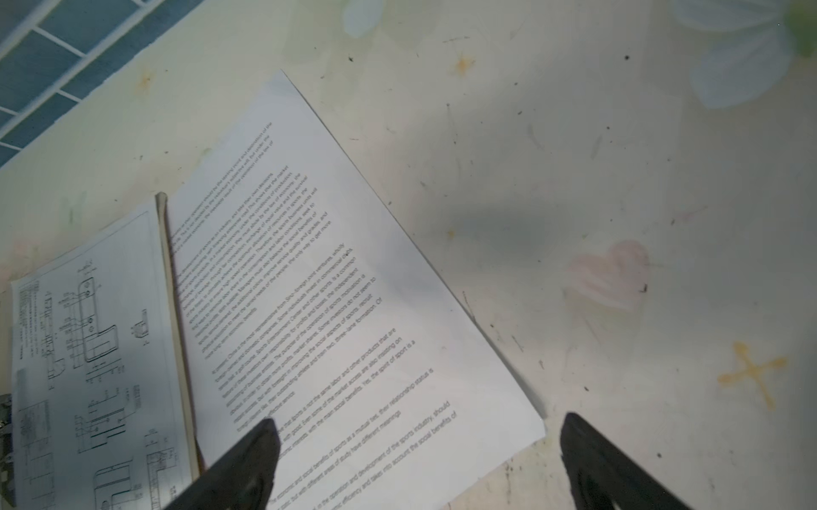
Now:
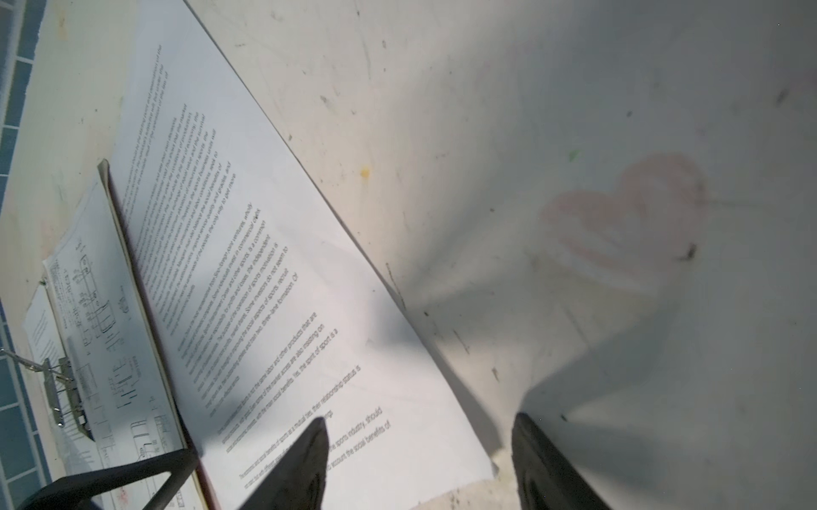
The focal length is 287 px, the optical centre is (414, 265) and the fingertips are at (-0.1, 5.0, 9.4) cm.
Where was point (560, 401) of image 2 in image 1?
[583, 378]
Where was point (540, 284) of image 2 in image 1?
[568, 305]
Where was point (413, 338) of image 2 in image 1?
[483, 343]
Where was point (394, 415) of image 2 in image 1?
[461, 406]
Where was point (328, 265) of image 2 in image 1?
[413, 292]
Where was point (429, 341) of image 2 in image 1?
[495, 345]
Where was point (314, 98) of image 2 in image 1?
[415, 182]
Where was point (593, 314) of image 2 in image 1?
[600, 322]
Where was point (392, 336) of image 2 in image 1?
[465, 343]
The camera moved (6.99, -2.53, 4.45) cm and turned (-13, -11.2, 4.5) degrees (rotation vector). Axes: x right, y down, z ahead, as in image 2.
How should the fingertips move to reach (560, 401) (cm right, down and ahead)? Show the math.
Same point in image 1: (583, 378)
Lens distortion: small
With the camera's turn undone = (583, 378) rotated by (13, 11.2, -4.5) degrees = (663, 302)
Disparity in x = 663 - 560 = 103 px
Pixels from centre = 663 - 414 = 249 px
Depth = (focal length · move right - pixels from centre · move ahead) / disparity = (287 · 6.99 - 249 · 4.45) / 103 = (2006.13 - 1108.05) / 103 = 898.08 / 103 = 8.7 cm
Right of the camera ≈ 4.4 cm
Down from the camera ≈ 3.9 cm
From the fingertips = (right, down, depth) - fingertips = (4.4, 3.9, 8.7) - (-0.1, 5.0, 9.4) = (4.5, -1.1, -0.7) cm
Between the fingers? maybe
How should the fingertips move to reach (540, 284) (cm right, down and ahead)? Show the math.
Same point in image 1: (568, 305)
Lens distortion: small
With the camera's turn undone = (568, 305) rotated by (13, 11.2, -4.5) degrees = (650, 224)
Disparity in x = 650 - 540 = 110 px
Pixels from centre = 650 - 414 = 236 px
Depth = (focal length · move right - pixels from centre · move ahead) / disparity = (287 · 6.99 - 236 · 4.45) / 110 = (2006.13 - 1050.2) / 110 = 955.93 / 110 = 8.7 cm
Right of the camera = (x - centre x) · depth / focal length = (540 - 414) · 8.7 / 287 = 3.8 cm
Down from the camera = (y - centre y) · depth / focal length = (284 - 265) · 8.7 / 287 = 0.6 cm
From the fingertips = (right, down, depth) - fingertips = (3.8, 0.6, 8.7) - (-0.1, 5.0, 9.4) = (3.9, -4.4, -0.7) cm
Between the fingers? no
